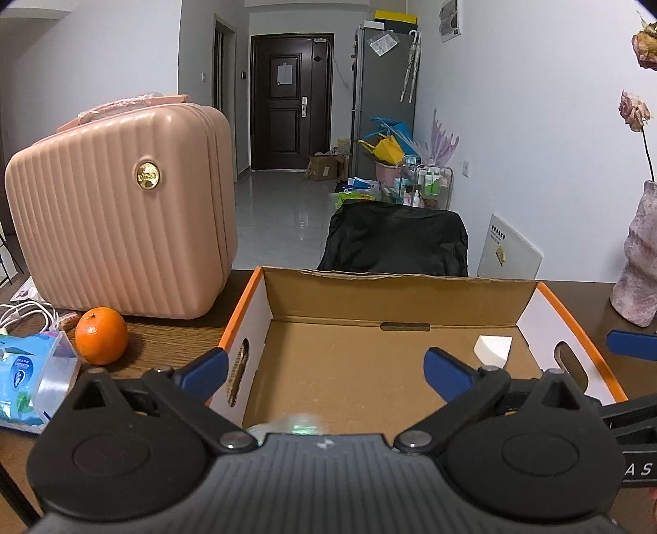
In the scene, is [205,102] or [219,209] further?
[205,102]

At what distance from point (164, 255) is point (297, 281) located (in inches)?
5.50

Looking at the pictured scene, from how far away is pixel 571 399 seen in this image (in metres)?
0.067

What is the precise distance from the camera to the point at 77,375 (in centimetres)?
23.7

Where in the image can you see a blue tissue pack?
(29, 377)

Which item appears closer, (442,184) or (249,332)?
(249,332)

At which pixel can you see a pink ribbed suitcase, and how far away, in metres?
(122, 222), 0.253 metres

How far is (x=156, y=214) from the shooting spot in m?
0.251

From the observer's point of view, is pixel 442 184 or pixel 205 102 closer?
pixel 442 184

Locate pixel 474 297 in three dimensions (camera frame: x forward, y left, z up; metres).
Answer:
(0.319, -0.166, -0.025)

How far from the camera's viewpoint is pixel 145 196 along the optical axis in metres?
0.242

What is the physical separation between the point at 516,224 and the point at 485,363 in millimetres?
1067

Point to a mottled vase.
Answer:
(640, 267)

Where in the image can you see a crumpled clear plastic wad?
(296, 425)

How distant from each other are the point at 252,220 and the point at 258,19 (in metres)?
3.195

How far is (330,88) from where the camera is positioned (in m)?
3.848

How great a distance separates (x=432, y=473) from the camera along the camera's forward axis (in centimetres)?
4.8

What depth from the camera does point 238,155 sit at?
3.805 metres

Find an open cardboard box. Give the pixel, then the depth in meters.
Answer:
[398, 296], 0.323 meters

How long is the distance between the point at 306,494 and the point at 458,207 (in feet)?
6.112

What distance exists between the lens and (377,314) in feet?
1.104

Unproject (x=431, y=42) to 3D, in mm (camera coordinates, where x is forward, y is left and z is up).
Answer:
(1811, -826, 1840)
